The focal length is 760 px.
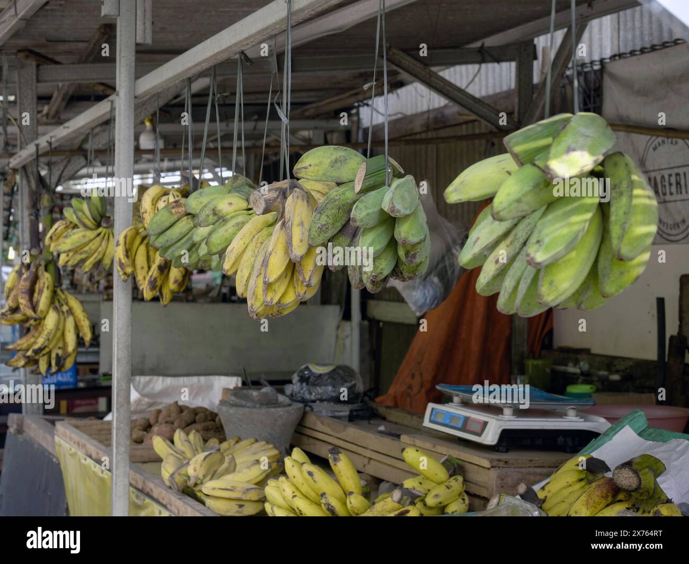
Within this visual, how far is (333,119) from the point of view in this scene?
6715 millimetres

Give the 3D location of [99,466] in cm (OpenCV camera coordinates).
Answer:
(-107, 80, 333)

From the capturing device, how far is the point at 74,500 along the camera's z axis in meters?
3.73

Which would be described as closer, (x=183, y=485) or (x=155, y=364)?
(x=183, y=485)

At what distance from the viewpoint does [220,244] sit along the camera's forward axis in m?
1.98

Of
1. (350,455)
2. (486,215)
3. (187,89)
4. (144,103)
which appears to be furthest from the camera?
(144,103)

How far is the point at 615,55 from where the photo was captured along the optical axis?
16.0ft

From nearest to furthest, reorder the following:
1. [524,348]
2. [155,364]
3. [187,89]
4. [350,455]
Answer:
[187,89] → [350,455] → [524,348] → [155,364]

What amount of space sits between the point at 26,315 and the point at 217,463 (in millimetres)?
1602

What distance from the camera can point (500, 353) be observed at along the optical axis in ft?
17.5

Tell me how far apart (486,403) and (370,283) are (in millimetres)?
1450

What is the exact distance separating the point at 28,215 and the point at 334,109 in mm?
3042

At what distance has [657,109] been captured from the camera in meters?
4.52

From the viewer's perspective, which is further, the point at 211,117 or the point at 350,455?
the point at 211,117

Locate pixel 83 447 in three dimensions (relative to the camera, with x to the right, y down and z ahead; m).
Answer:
(-1.24, 0.79, 3.61)

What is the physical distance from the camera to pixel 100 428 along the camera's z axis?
13.1 ft

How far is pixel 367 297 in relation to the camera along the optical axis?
824cm

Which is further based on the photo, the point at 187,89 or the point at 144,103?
the point at 144,103

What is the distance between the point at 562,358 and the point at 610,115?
167 cm

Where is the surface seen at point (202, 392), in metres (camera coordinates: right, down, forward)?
(-1.08, 0.83, 5.77)

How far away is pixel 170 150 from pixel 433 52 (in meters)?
1.87

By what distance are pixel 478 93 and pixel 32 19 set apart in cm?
367

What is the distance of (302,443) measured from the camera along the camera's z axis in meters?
3.64
